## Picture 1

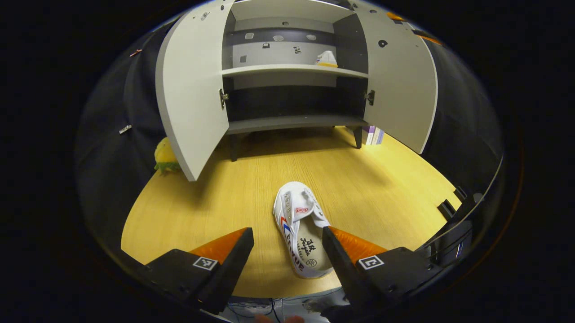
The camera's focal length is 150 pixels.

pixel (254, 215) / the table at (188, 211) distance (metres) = 0.176
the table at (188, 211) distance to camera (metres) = 0.275
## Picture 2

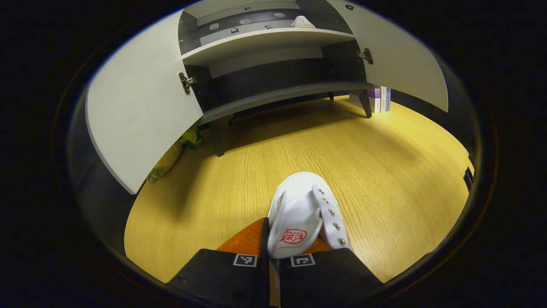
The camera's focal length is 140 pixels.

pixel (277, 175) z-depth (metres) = 0.245
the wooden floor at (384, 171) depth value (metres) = 0.183
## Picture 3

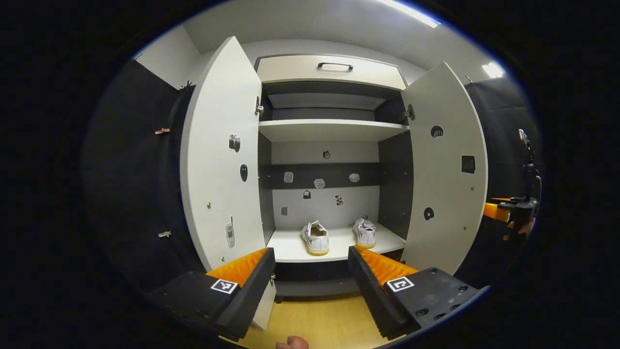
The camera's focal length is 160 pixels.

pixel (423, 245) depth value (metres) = 0.312
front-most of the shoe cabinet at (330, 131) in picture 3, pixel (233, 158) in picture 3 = pixel (233, 158) in picture 3
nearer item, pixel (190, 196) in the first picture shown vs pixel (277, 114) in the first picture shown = pixel (190, 196) in the first picture shown
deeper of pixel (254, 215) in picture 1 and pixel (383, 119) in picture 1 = pixel (383, 119) in picture 1
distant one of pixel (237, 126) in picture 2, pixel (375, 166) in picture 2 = pixel (237, 126) in picture 2
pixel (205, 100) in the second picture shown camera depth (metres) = 0.321
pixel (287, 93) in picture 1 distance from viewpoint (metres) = 0.592
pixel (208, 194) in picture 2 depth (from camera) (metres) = 0.239
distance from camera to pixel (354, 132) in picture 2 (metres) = 0.296
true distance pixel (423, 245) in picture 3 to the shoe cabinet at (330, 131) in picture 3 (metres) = 0.519
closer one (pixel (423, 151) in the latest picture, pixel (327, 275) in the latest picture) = pixel (423, 151) in the latest picture
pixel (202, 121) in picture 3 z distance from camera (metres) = 0.151
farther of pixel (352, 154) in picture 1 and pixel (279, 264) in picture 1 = pixel (352, 154) in picture 1
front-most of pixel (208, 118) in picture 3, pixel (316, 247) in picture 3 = pixel (208, 118) in picture 3
